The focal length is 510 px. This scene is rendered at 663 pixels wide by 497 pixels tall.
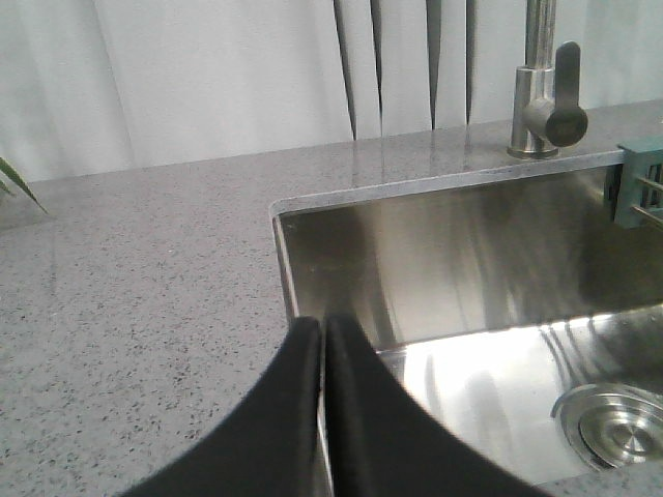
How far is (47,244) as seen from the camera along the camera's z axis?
0.450 meters

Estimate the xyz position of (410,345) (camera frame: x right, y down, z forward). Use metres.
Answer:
(0.104, 0.136, 0.580)

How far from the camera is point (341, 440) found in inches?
3.55

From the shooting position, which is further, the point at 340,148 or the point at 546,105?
the point at 340,148

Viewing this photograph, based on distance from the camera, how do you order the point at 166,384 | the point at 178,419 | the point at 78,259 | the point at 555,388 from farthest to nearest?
the point at 555,388 → the point at 78,259 → the point at 166,384 → the point at 178,419

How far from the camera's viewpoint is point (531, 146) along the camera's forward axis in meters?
0.530

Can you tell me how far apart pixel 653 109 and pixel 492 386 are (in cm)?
42.4

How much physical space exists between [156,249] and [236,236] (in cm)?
6.5

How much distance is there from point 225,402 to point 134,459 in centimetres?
4.6

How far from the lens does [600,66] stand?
67.8cm

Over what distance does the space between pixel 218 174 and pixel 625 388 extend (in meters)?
0.475

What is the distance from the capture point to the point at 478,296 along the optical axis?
571 millimetres

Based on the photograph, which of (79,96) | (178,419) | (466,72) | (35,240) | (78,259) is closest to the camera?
(178,419)

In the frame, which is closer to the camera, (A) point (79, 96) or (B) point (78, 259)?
(B) point (78, 259)

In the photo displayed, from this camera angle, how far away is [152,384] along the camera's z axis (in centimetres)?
26.7

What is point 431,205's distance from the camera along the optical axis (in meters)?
0.519

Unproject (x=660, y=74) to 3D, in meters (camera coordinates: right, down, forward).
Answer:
(0.459, -0.203, 0.691)

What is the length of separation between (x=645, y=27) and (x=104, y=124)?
2.256 feet

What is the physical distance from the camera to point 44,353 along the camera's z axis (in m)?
0.301

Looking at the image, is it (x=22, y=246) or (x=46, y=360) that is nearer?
(x=46, y=360)

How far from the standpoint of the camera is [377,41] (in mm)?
620

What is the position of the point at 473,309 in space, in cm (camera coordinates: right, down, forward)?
(17.4, 9.4, 57.6)

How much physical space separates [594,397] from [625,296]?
0.509 feet
